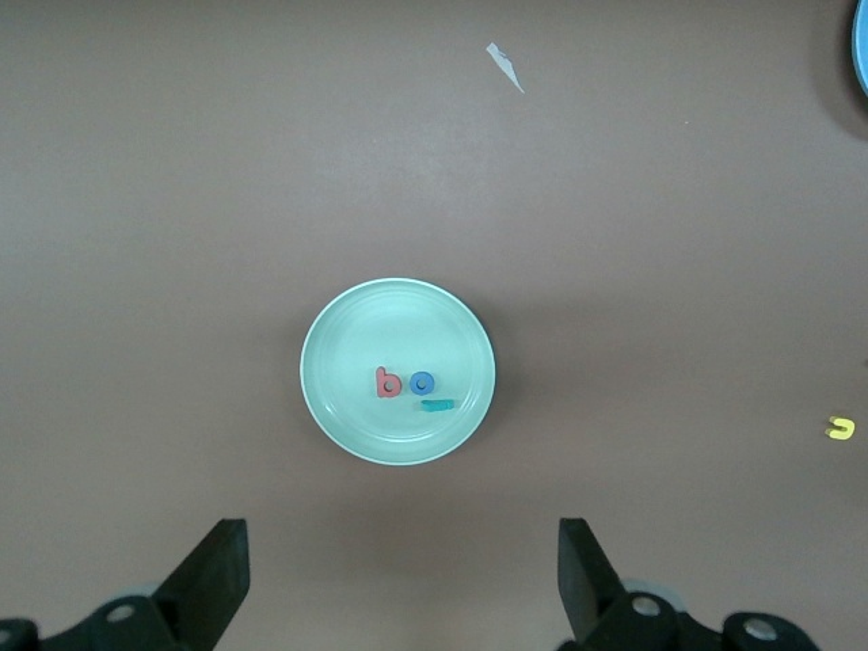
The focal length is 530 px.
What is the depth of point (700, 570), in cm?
60.4
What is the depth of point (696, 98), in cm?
50.2
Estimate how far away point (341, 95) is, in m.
0.51
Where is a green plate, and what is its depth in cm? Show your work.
Location: (396, 414)
Opposite edges: (329, 303), (465, 439)
Apparent size = sqrt((465 - 329)^2 + (439 - 303)^2) = 192 px
True size ≈ 19.8 cm
Distance from the camera = focal length * true size / apparent size = 530 * 19.8 / 192 = 54.7 cm
